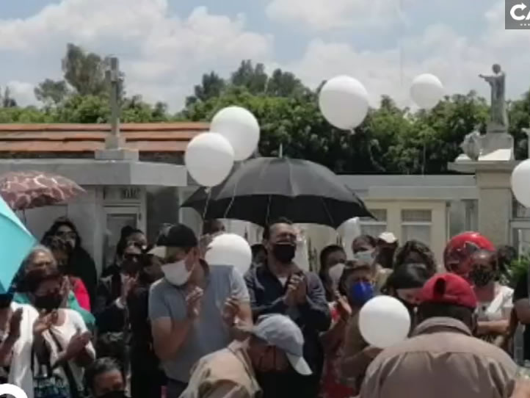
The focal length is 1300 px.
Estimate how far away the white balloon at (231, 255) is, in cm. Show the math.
Edges: (207, 246), (252, 261)
True span ≈ 27.5 cm
Span in the image = √((252 - 207)² + (261 - 246)²) = 47 px
Distance = focal length × true span / span in the image = 1300 × 27.5 / 47 = 760.6 cm
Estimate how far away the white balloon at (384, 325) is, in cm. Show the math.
Edges: (383, 294), (383, 349)
True span ≈ 25.9 cm
Span in the image = 349 - 294 = 55 px
Distance = focal length × true span / span in the image = 1300 × 25.9 / 55 = 612.2 cm
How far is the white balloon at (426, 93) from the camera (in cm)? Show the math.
Edges: (426, 73), (426, 109)
True span ≈ 26.3 cm
Span in the image = 109 - 73 = 36 px
Distance = focal length × true span / span in the image = 1300 × 26.3 / 36 = 949.7 cm
